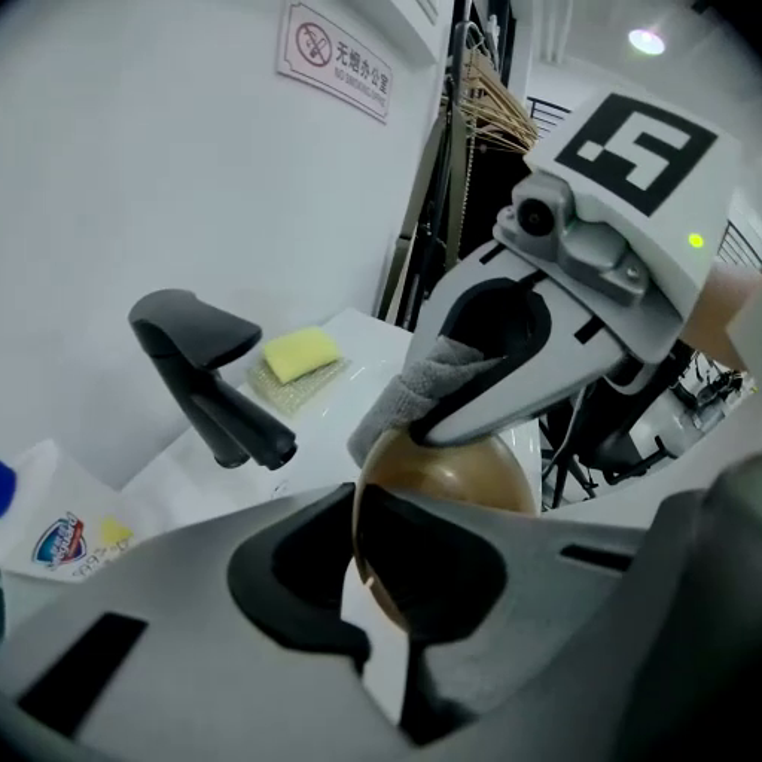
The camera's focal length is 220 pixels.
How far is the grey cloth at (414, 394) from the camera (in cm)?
9.8
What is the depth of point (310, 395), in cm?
28.9
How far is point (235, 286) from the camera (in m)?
0.24
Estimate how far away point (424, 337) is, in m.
0.12
